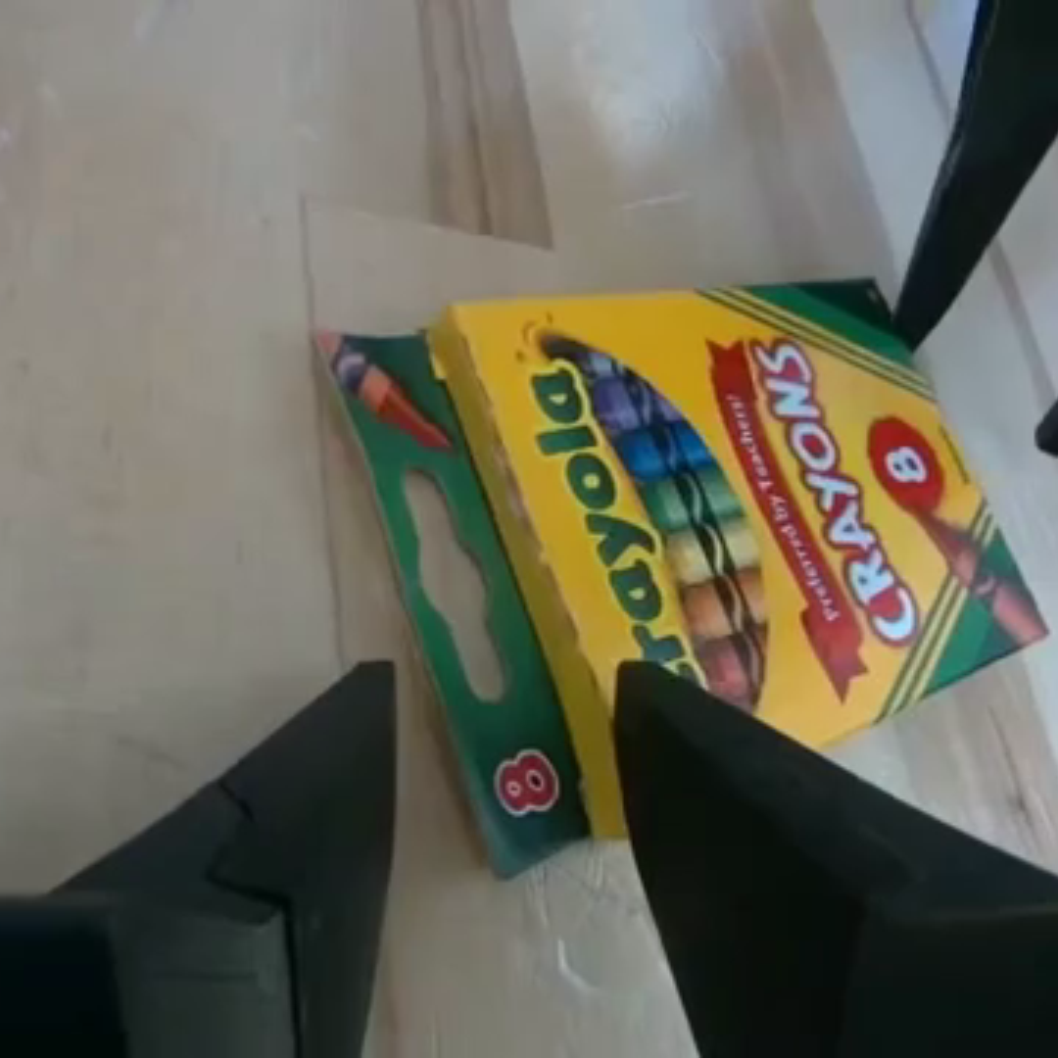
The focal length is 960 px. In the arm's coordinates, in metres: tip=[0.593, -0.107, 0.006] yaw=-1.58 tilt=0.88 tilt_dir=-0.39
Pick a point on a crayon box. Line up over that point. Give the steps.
Crayon box: pixel (753, 542)
Where the gripper would land: (495, 715)
Gap right in the image ≈ 0.039 m
Gap up in the image ≈ 0.027 m
Image right, in the arm's axes = (cos(yaw), sin(yaw)) = (cos(-1.58), sin(-1.58)) = (-0.009, -1.000)
Image up, in the arm's axes = (-sin(yaw), cos(yaw)) = (1.000, -0.009)
Move = gap right × image right + gap up × image up = 0.039 × (-0.009, -1.000) + 0.027 × (1.000, -0.009) = (0.027, -0.039) m
Target = tip + move = (0.593, -0.107) + (0.027, -0.039) = (0.620, -0.146) m
Distance to move = √(0.027² + (-0.039)²) = 0.047 m
Lined up already (within 0.02 m)? 0.047 ≥ 0.02, so no
